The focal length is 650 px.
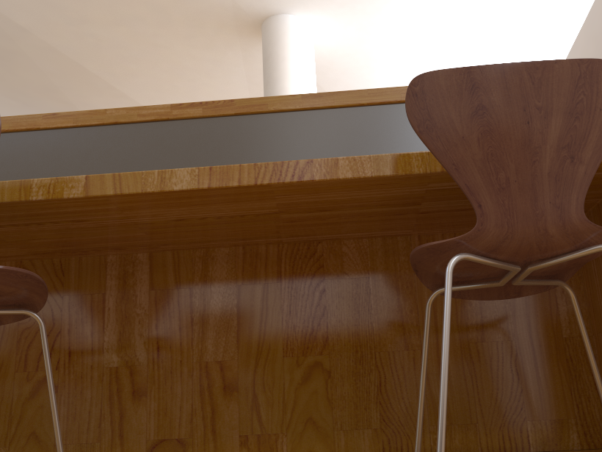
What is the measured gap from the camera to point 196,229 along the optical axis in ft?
5.21

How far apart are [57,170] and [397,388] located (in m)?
1.15

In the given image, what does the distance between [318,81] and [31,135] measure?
4543 millimetres

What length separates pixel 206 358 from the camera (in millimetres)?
1674

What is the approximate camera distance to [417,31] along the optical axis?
5.34 meters

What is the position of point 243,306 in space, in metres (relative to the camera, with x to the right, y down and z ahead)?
(-0.15, 0.21, 1.71)

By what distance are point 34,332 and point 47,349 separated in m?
0.40

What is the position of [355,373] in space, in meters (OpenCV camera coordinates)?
(0.14, 0.37, 1.64)

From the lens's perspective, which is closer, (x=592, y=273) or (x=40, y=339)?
(x=592, y=273)

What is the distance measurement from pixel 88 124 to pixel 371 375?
110 centimetres

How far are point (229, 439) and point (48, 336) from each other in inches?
21.9

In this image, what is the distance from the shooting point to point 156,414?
1.64 meters

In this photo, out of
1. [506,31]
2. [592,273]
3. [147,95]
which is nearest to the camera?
[592,273]

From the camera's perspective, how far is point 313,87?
5169mm

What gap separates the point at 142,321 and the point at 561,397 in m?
1.08

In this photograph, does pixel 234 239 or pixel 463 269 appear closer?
pixel 463 269

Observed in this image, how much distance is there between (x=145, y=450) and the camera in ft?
5.31

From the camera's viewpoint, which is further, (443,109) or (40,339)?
(40,339)

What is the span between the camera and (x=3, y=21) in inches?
224

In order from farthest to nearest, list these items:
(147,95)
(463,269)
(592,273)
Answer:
(147,95)
(592,273)
(463,269)

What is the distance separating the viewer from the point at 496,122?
3.72 feet

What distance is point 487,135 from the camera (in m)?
1.13

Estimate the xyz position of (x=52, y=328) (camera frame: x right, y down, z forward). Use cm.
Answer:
(-66, 27, 172)
